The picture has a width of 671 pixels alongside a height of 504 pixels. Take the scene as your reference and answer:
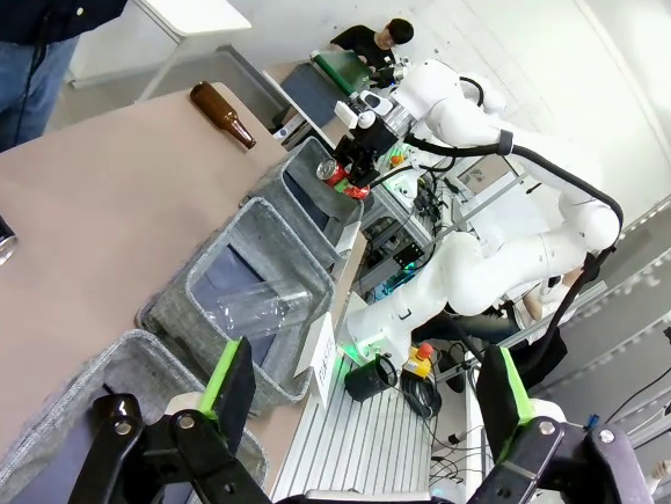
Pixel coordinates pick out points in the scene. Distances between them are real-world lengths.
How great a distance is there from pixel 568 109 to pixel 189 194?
10.404 feet

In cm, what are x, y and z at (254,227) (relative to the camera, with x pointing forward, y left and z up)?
(67.8, 13.4, 4.0)

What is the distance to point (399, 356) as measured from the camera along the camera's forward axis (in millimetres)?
1010

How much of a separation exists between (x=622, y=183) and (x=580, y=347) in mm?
1451

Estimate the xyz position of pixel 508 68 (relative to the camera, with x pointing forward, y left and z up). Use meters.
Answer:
(2.859, -1.330, 1.438)

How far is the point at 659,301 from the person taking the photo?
237.9cm

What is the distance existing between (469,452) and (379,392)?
0.28 m

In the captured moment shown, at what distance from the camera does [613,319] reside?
2.66 metres

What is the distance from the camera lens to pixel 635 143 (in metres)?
2.76

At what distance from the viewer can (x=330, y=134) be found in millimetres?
1743

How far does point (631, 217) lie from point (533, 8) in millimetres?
1962

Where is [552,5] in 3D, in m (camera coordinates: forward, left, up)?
(2.505, -1.630, 1.905)

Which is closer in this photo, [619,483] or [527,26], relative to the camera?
[619,483]

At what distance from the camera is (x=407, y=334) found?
1.01 m

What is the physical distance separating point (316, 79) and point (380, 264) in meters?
0.93

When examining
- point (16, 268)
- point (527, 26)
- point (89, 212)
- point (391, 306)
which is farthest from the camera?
point (527, 26)

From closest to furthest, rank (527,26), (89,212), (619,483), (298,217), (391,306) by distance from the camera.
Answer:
1. (619,483)
2. (89,212)
3. (298,217)
4. (391,306)
5. (527,26)

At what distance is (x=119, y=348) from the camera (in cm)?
38.1

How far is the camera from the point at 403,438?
0.96m

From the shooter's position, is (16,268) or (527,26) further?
(527,26)

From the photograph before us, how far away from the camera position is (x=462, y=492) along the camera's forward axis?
0.85m

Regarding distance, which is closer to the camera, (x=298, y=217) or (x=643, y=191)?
(x=298, y=217)

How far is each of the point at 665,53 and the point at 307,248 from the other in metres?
3.04
